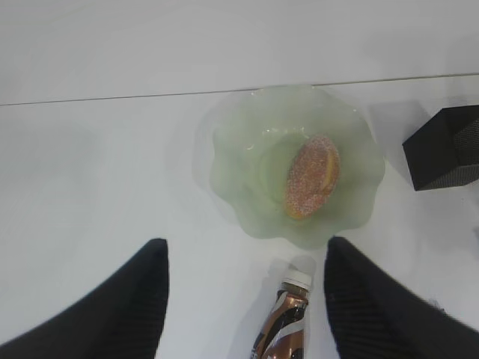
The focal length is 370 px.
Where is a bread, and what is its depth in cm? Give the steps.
Position in the image: (311, 176)
Opposite edges: (294, 219), (328, 137)
Size in the image = √((328 − 294)² + (219 − 137)²) = 89 px
True size ≈ 11.6 cm
Distance from the camera = focal length × true size ÷ size in the image = 370 × 11.6 ÷ 89 = 48.2 cm
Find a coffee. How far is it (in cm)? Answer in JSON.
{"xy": [288, 329], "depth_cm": 40.6}
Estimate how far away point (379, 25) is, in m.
0.596
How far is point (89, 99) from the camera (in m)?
0.546
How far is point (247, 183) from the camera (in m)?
0.502
